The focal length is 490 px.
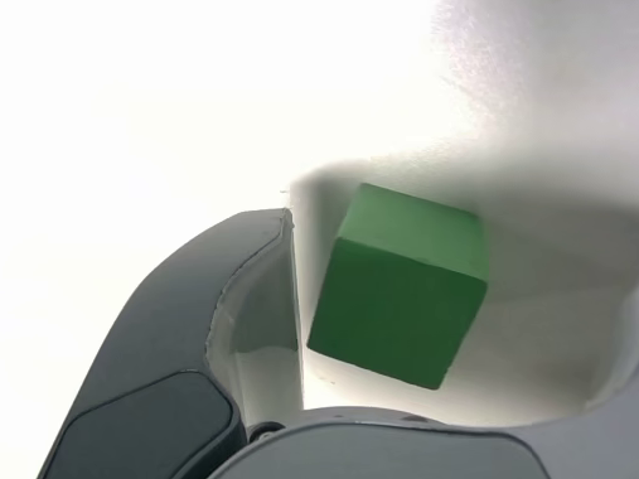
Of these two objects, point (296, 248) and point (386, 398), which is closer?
point (296, 248)

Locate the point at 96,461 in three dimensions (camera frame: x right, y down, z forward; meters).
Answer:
(-0.030, 0.030, 0.062)

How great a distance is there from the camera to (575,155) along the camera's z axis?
5.54 inches

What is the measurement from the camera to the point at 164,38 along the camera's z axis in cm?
15.2

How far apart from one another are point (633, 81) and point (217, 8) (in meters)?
0.11

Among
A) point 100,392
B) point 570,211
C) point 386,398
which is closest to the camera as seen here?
point 100,392

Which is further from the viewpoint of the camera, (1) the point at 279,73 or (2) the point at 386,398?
(2) the point at 386,398

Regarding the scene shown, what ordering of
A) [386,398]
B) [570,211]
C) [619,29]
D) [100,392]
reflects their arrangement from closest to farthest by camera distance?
1. [100,392]
2. [619,29]
3. [570,211]
4. [386,398]

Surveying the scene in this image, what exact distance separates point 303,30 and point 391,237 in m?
0.06

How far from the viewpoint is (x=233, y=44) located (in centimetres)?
14.8

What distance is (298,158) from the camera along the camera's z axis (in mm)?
160

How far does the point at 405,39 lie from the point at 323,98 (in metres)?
0.03

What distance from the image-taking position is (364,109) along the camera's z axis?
14.8 centimetres

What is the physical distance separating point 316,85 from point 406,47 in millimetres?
27

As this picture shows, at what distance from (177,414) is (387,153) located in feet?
0.35

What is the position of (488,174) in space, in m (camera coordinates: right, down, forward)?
(0.049, -0.019, 0.149)

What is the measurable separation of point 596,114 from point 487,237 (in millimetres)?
45

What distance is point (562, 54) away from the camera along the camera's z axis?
0.13m

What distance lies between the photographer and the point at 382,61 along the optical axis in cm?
14.1

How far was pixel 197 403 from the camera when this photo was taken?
0.228 feet

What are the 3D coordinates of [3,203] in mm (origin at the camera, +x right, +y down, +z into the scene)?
(-134, -15, 199)

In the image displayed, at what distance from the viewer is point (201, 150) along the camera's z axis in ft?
0.55

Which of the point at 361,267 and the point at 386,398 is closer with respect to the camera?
the point at 361,267
